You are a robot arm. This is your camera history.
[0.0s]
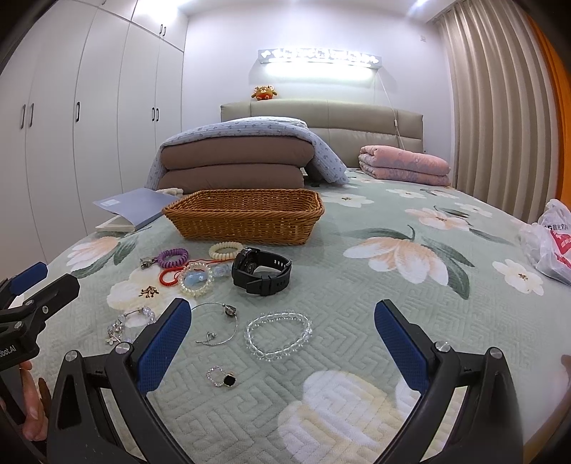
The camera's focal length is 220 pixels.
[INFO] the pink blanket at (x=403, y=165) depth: 120 centimeters
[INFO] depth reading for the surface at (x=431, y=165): 116 centimeters
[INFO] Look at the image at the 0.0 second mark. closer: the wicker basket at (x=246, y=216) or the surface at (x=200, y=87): the wicker basket at (x=246, y=216)
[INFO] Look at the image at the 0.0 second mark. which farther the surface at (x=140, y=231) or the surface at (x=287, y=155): the surface at (x=287, y=155)
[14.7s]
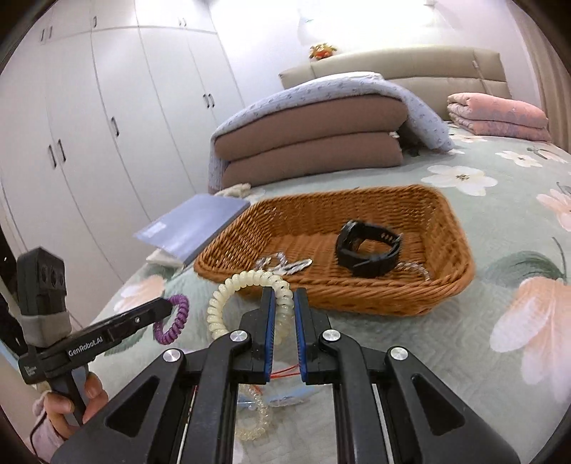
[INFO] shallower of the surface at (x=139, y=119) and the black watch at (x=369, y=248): the black watch at (x=369, y=248)
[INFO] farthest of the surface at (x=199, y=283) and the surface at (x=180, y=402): the surface at (x=199, y=283)
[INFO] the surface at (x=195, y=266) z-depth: 24 centimeters
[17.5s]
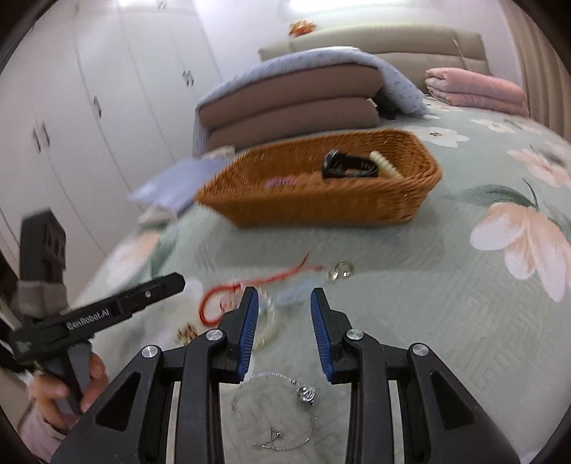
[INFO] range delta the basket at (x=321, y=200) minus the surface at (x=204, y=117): -46 centimeters
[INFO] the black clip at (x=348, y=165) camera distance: 26 centimeters
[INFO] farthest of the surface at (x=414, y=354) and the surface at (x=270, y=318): the surface at (x=270, y=318)
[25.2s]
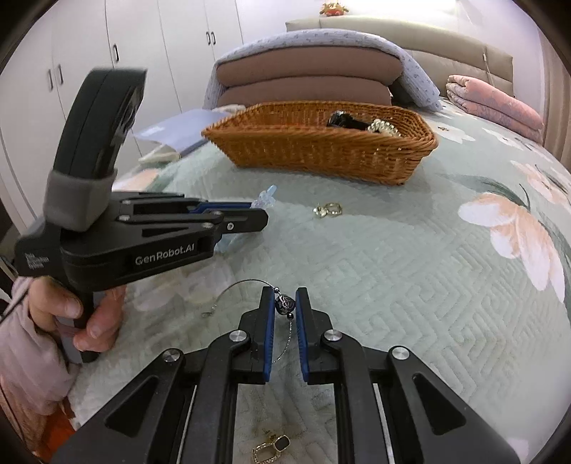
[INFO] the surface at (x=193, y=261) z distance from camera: 11 centimeters
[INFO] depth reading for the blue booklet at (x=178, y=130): 43 centimeters
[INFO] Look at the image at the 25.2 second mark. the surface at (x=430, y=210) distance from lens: 18 centimeters
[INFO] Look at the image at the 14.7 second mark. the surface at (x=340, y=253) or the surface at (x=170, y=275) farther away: the surface at (x=170, y=275)
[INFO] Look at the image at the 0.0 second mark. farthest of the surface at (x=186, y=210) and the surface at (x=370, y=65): the surface at (x=370, y=65)
